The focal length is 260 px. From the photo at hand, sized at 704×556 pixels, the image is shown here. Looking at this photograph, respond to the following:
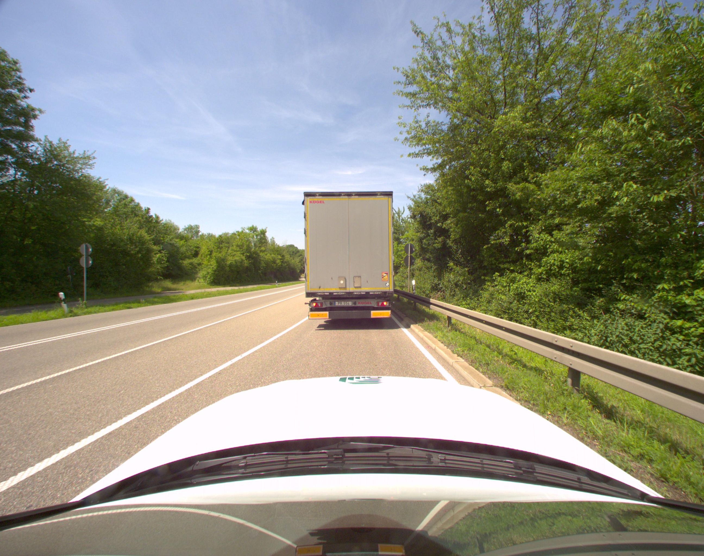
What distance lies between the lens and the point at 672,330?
13.6 feet

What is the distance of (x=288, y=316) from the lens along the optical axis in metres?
10.3

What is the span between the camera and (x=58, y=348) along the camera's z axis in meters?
5.87

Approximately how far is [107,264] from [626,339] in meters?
32.3

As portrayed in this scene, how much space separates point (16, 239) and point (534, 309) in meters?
28.0

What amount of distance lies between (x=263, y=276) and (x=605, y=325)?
65.1 meters

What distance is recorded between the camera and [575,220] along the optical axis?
6.52m

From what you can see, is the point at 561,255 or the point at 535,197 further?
the point at 561,255

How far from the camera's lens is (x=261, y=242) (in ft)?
215

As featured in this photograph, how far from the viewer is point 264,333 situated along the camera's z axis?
7169 mm

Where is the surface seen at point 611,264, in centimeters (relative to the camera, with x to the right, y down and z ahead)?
(516, -23, 534)

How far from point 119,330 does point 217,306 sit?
658 cm

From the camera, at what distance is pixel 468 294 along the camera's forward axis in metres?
11.4

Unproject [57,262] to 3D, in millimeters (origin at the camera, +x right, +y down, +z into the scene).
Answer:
(-20892, -992, 18351)

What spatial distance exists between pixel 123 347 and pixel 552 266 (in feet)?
33.7

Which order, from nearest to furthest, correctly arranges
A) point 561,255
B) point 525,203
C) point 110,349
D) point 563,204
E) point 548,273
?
point 563,204 < point 525,203 < point 110,349 < point 561,255 < point 548,273

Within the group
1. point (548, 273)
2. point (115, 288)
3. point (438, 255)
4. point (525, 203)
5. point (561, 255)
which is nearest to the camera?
point (525, 203)

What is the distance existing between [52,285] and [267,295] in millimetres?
14066

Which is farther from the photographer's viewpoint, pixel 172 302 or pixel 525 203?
pixel 172 302

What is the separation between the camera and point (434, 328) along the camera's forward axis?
6.92 meters

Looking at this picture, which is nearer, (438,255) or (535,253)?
(535,253)

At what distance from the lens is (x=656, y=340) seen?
408cm

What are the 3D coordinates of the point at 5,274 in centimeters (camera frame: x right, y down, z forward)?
(-2079, -9, 1559)
